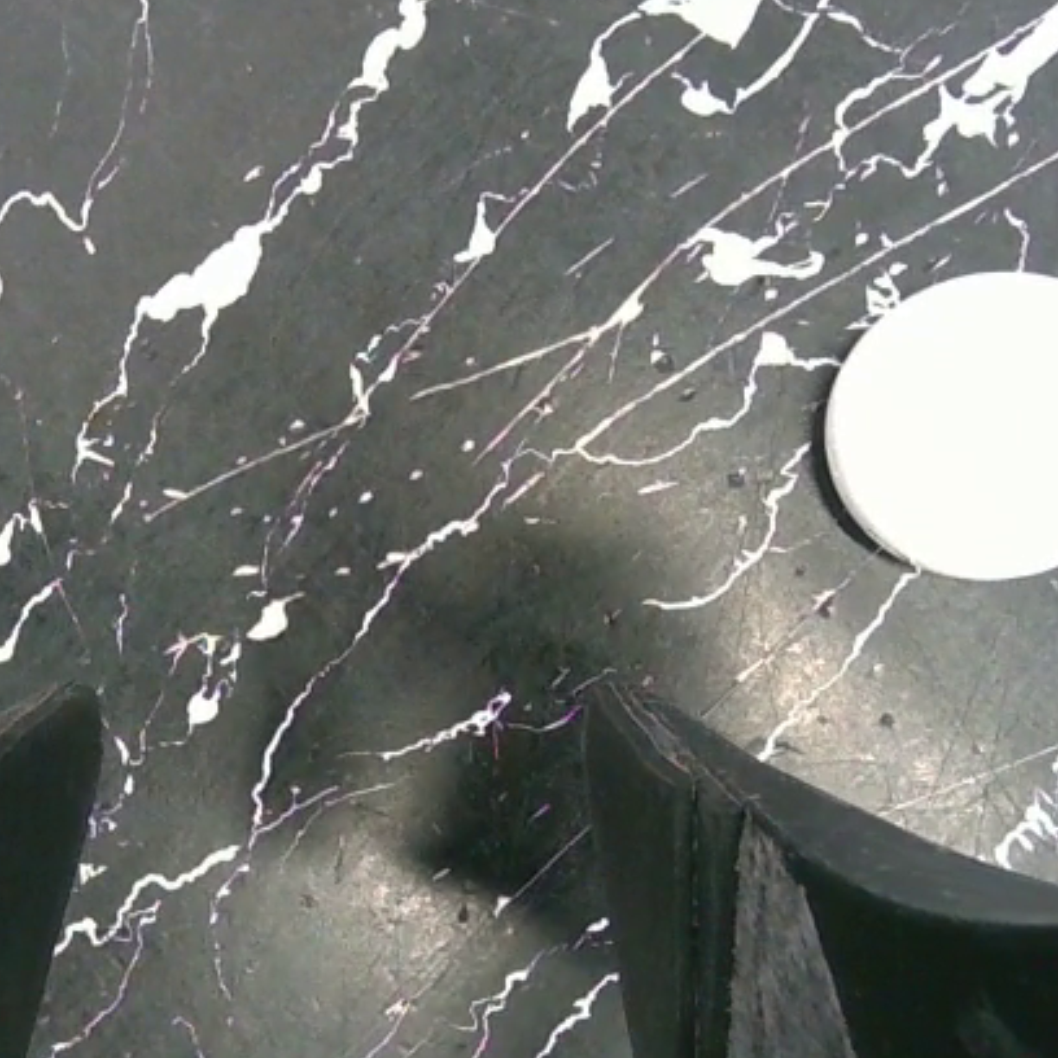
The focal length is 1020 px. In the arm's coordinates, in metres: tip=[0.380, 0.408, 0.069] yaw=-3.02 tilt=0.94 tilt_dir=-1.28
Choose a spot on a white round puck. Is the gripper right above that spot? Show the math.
White round puck: at (997, 413)
Spot straight below the gripper: (401, 684)
Offset right in the image ≈ 0.099 m
Offset up in the image ≈ 0.043 m
Image right, in the arm's axes = (cos(yaw), sin(yaw)) = (cos(-3.02), sin(-3.02)) = (-0.993, -0.121)
Image up, in the arm's axes = (-sin(yaw), cos(yaw)) = (0.121, -0.993)
Move = offset right · image right + offset up · image up = 0.099 · (-0.993, -0.121) + 0.043 · (0.121, -0.993) = (-0.093, -0.055) m
Goal = tip + move = (0.380, 0.408) + (-0.093, -0.055) = (0.287, 0.353) m
Length of the move = √((-0.093)² + (-0.055)²) = 0.108 m
Lined up (within 0.02 m)? 0.108 ≥ 0.02, so no
